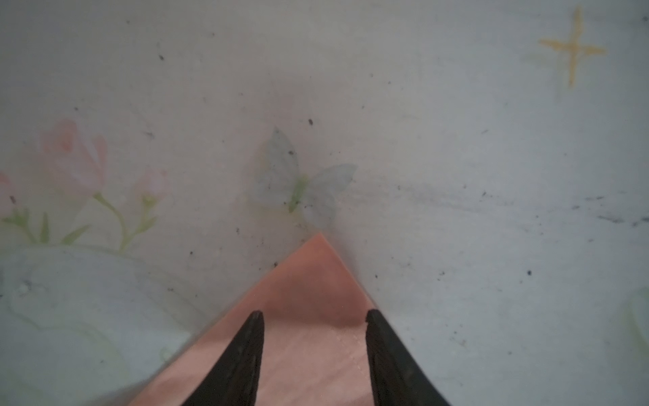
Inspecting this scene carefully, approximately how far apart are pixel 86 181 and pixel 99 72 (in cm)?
4.3

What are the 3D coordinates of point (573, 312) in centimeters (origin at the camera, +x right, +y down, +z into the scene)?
(12.8, 5.4, 11.3)

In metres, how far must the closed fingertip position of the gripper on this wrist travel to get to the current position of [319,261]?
0.025

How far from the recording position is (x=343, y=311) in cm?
10.4

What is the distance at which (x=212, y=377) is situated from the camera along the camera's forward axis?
6.2 centimetres

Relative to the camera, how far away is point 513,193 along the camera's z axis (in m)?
0.110

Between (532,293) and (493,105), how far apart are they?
0.287ft

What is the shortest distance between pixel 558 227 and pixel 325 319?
0.399 feet

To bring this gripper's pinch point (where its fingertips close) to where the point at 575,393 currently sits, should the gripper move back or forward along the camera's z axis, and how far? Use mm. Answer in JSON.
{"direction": "forward", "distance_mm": 20}

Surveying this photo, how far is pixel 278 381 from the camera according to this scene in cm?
10.2

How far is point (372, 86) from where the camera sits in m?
0.104

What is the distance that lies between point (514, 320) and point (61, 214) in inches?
8.22

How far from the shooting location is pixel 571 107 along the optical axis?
11.1 centimetres

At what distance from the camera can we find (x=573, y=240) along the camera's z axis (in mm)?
113

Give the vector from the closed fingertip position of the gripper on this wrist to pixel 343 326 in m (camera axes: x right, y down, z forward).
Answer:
(0.013, 0.005, 0.010)

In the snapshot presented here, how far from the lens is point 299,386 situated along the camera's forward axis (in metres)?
0.103

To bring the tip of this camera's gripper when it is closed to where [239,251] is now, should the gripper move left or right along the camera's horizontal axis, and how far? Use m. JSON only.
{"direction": "left", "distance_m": 0.033}

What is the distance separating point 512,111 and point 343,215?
0.309 ft

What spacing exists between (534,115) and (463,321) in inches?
3.88

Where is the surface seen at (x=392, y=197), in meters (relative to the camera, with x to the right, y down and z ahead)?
(0.035, 0.001, 0.105)

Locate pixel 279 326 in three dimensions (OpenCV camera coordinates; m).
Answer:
(-0.017, 0.055, 0.102)

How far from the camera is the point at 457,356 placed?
0.357 ft
